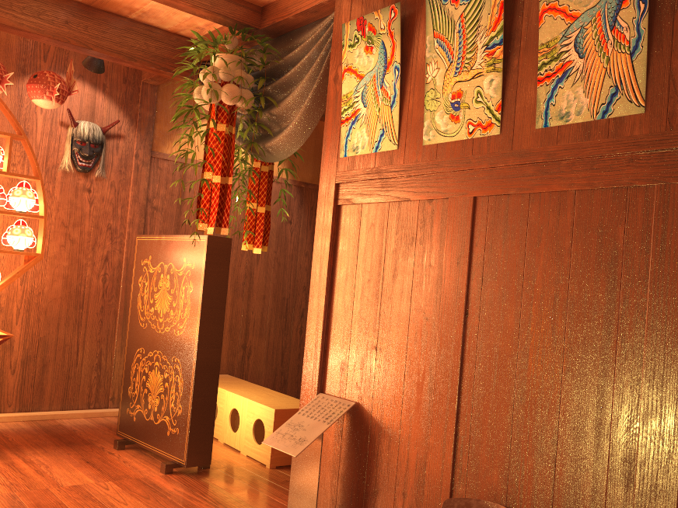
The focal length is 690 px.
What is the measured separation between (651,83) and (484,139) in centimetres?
62

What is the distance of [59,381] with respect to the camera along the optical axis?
15.6ft

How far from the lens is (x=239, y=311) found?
221 inches

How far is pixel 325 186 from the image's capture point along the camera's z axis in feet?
10.4

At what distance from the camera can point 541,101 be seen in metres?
2.26

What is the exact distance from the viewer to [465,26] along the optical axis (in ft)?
8.32

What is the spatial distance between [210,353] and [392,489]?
1.35m

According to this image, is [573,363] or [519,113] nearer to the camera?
[573,363]

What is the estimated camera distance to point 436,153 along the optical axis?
2.63 meters

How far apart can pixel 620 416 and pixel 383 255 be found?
1.18m

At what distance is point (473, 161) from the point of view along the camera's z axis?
2.48 m

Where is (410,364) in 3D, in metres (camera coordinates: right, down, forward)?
(0.28, 0.43, 2.67)

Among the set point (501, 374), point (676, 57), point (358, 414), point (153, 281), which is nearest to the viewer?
point (676, 57)

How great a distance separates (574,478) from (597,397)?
0.26 m

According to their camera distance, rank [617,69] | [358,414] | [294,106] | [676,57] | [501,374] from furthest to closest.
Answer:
[294,106], [358,414], [501,374], [617,69], [676,57]

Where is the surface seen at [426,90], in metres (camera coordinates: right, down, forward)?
(0.34, -0.64, 2.69)

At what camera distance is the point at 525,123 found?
2.32 meters

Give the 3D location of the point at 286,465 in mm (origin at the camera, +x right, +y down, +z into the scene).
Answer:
(-298, 1208, 3916)

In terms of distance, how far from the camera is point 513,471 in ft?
7.36

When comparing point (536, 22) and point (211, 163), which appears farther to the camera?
point (211, 163)

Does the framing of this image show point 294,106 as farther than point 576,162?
Yes

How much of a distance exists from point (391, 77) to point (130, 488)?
2.25 m

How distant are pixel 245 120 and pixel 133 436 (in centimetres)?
192
